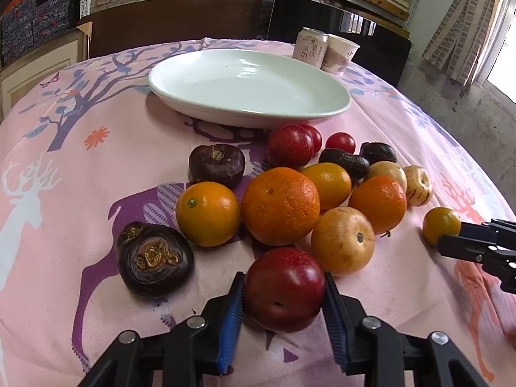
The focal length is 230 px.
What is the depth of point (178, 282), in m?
0.108
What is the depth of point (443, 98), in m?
1.099
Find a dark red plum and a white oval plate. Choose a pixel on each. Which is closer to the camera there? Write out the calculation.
Dark red plum: at (284, 302), depth ≈ 9.7 cm
White oval plate: at (248, 117), depth ≈ 17.8 cm
Compare the depths: 9.7 < 17.8
Closer: dark red plum
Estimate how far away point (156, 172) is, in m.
0.162
